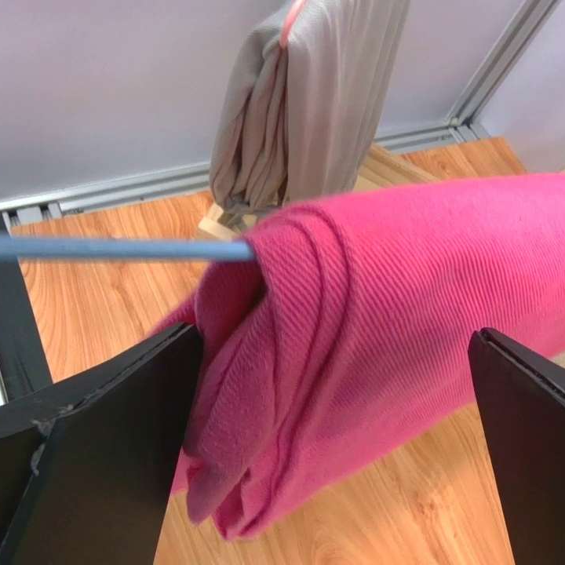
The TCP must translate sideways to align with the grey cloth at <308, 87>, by 0.7 inches to the left.
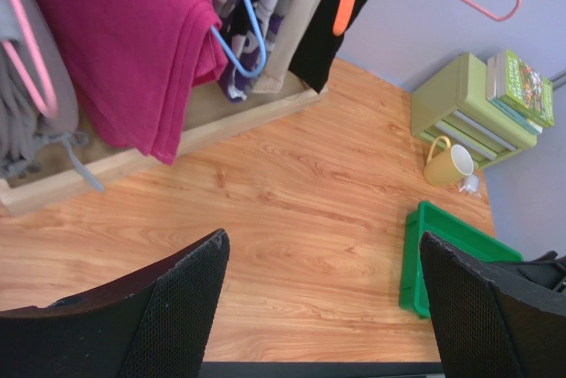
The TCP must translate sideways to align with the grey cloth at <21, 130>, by 10.3 inches to the left.
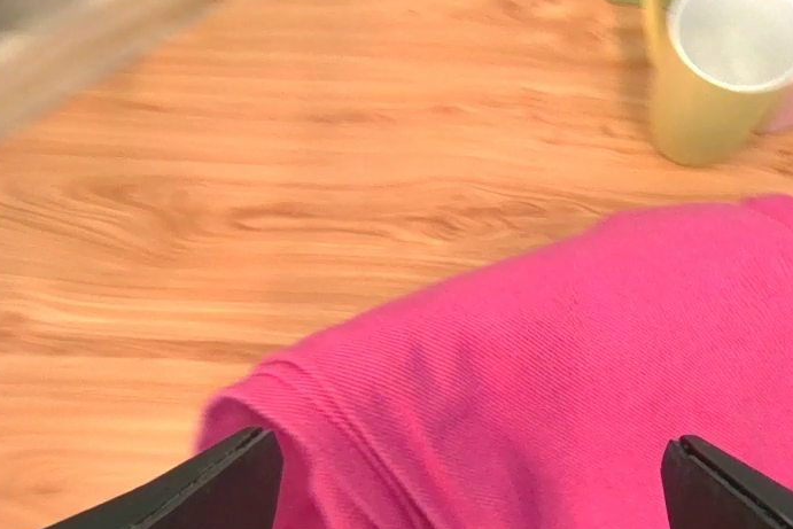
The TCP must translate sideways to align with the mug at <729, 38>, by 5.9 inches to the right.
